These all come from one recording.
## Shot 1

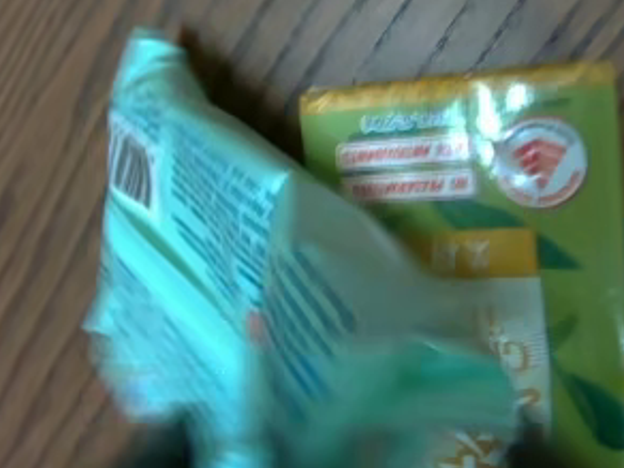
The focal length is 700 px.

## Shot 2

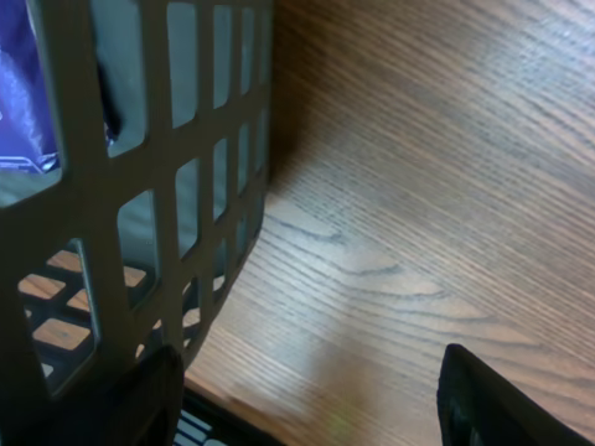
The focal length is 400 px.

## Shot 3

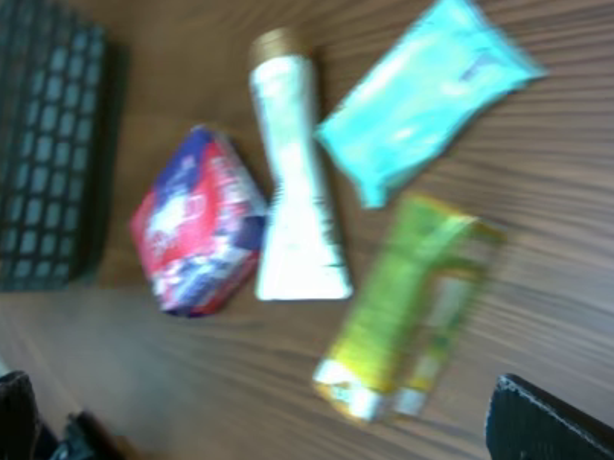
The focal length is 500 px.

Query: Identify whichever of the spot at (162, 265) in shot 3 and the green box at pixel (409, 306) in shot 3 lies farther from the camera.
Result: spot at (162, 265) in shot 3
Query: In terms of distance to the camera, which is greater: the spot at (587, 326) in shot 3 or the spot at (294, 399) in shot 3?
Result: spot at (294, 399) in shot 3
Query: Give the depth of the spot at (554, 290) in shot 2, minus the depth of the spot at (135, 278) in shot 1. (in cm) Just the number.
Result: 6.8
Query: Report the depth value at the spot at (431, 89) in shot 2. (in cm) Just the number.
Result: 18.9
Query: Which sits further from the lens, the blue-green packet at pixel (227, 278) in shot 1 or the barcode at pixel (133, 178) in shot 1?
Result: barcode
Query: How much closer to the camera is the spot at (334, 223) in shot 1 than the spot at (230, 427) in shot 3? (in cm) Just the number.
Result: 31.2
